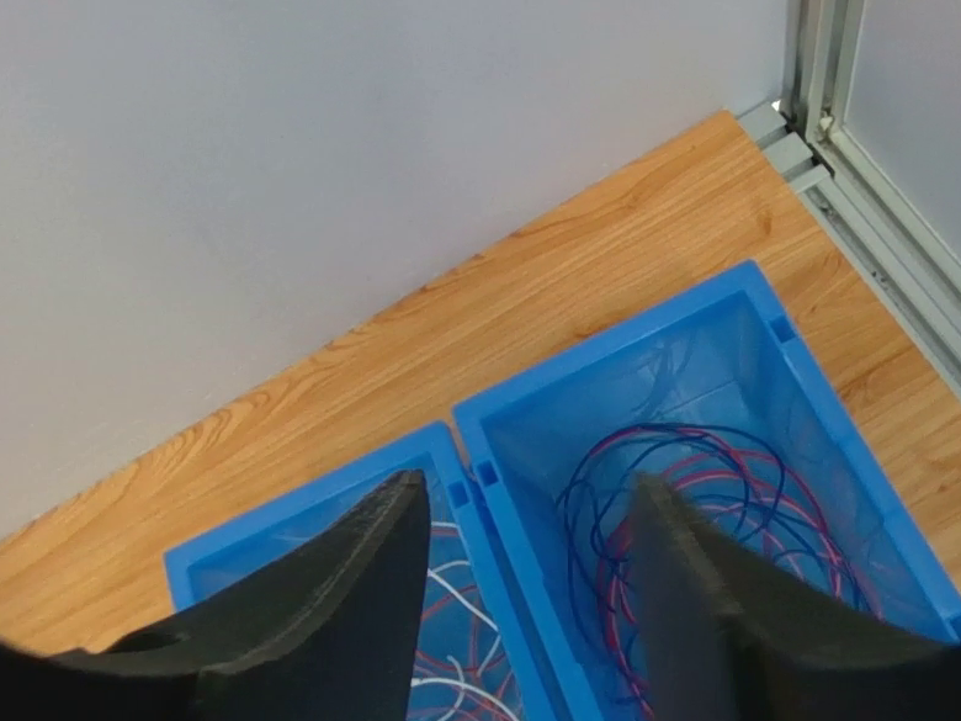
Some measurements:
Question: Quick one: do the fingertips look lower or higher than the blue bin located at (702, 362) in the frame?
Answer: Lower.

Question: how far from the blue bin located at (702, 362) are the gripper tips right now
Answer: 272mm.

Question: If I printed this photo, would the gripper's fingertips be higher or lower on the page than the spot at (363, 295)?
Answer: Lower.

